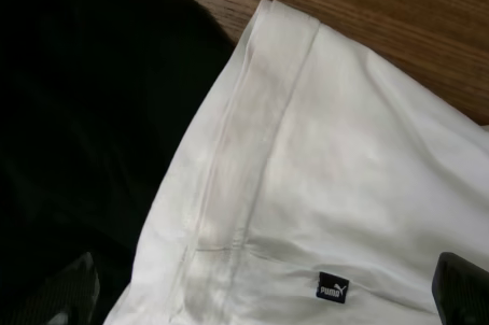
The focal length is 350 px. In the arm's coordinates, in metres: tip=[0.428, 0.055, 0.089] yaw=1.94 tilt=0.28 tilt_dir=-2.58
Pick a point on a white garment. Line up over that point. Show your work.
White garment: pixel (337, 178)
Going straight down, the gripper lands at: (275, 181)
Error right in the picture ~ 0.033 m
Error up in the picture ~ 0.000 m
Picture right, in the arm's axes = (cos(yaw), sin(yaw)) = (cos(1.94), sin(1.94)) = (-0.361, 0.933)
Picture up, in the arm's axes = (-sin(yaw), cos(yaw)) = (-0.933, -0.361)
Move = error right * picture right + error up * picture up = 0.033 * (-0.361, 0.933) + 0.000 * (-0.933, -0.361) = (-0.012, 0.031) m
Goal = tip + move = (0.428, 0.055) + (-0.012, 0.031) = (0.416, 0.086) m
Length of the move = sqrt((-0.012)**2 + 0.031**2) = 0.033 m
Lined up already (within 0.02 m)? 0.033 >= 0.02, so no
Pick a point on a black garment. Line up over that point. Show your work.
Black garment: pixel (71, 69)
Going straight down, the gripper lands at: (275, 181)
Error right in the picture ~ -0.097 m
Error up in the picture ~ 0.055 m
Picture right, in the arm's axes = (cos(yaw), sin(yaw)) = (cos(1.94), sin(1.94)) = (-0.361, 0.933)
Picture up, in the arm's axes = (-sin(yaw), cos(yaw)) = (-0.933, -0.361)
Move = error right * picture right + error up * picture up = -0.097 * (-0.361, 0.933) + 0.055 * (-0.933, -0.361) = (-0.016, -0.110) m
Goal = tip + move = (0.428, 0.055) + (-0.016, -0.110) = (0.412, -0.055) m
Length of the move = sqrt((-0.016)**2 + (-0.110)**2) = 0.111 m
Lined up already (within 0.02 m)? 0.111 >= 0.02, so no
